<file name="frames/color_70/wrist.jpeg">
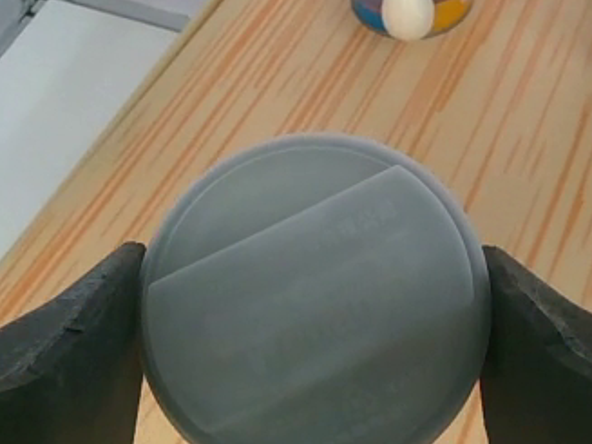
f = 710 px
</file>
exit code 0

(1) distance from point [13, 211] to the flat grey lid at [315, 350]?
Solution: ~61.7 cm.
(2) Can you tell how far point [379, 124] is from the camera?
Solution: ~32.3 cm.
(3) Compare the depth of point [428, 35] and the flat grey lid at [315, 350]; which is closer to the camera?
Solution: The flat grey lid at [315, 350].
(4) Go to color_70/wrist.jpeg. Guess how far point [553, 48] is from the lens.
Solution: ~33.7 cm.
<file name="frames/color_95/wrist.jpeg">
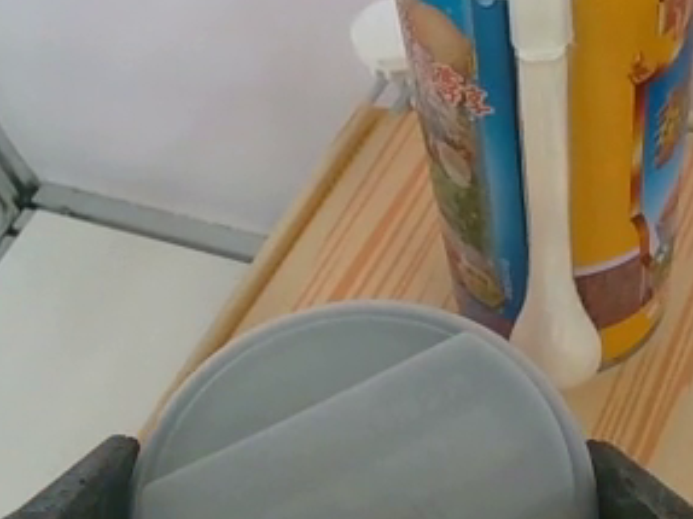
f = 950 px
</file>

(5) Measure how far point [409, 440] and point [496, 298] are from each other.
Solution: ~13.0 cm.
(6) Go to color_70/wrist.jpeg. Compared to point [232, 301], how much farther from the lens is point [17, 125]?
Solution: ~60.2 cm.
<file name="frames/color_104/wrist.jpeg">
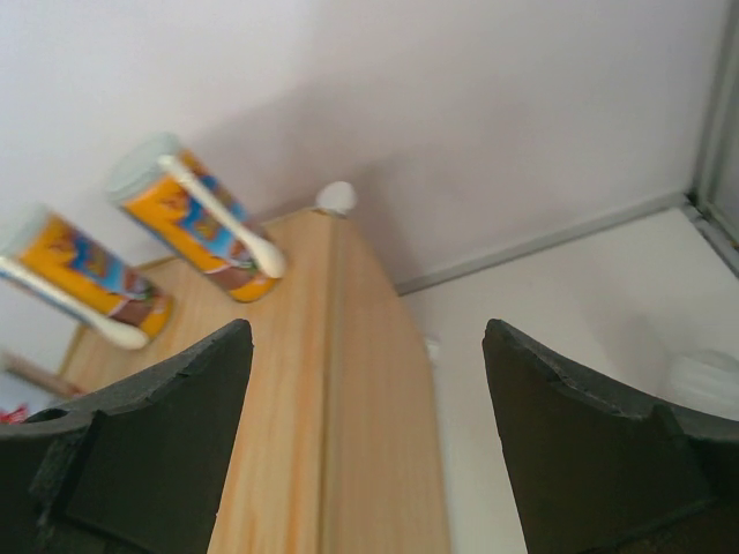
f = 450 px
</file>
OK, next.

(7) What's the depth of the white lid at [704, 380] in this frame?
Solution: ~39.6 cm.
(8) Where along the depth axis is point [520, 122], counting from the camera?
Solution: ~55.2 cm.
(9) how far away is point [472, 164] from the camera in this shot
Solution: ~59.3 cm.
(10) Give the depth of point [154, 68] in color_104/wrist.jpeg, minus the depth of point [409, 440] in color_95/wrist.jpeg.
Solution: 32.6 cm.
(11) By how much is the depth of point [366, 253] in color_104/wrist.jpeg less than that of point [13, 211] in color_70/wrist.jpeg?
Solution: 20.9 cm.
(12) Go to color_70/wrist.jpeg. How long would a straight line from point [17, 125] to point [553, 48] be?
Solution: ~57.2 cm.
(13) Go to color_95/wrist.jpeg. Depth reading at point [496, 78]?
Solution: ~19.3 cm.
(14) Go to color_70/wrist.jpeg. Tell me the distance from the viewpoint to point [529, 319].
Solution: ~10.6 cm.
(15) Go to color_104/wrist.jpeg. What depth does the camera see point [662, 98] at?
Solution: ~54.7 cm.
